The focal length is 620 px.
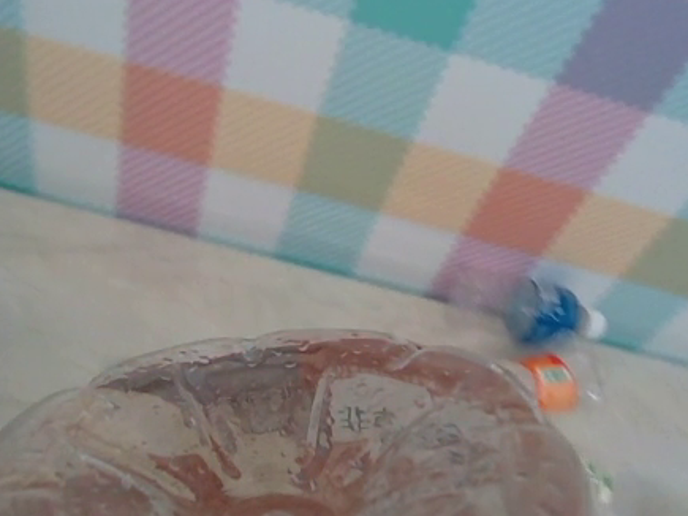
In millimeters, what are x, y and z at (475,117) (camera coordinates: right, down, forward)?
(112, -120, 556)

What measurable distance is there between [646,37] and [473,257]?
25.1 centimetres

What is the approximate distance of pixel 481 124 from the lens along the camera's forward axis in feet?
1.840

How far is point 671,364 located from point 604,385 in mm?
110

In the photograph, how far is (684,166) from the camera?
1.905 feet

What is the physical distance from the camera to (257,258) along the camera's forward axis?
0.648m

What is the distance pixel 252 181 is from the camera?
613mm

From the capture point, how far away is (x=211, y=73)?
53.7cm

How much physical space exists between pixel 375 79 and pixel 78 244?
320mm

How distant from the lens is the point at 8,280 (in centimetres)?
53.6

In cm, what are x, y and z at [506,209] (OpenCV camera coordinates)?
(15.6, -4.6, 62.3)

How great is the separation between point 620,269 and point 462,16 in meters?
0.325

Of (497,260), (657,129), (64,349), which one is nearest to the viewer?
(64,349)

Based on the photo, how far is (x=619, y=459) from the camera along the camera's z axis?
0.611 meters

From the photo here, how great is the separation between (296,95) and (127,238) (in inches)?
8.82

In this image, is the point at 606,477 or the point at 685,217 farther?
the point at 685,217

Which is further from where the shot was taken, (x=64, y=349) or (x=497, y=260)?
(x=497, y=260)

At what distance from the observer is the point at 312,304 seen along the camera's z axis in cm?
62.7

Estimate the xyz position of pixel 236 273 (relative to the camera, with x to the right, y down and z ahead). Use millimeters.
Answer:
(-110, 16, 625)

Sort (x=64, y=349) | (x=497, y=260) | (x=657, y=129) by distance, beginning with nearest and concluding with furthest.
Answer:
1. (x=64, y=349)
2. (x=657, y=129)
3. (x=497, y=260)

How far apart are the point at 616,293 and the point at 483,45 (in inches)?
12.88

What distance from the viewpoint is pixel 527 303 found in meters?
0.653
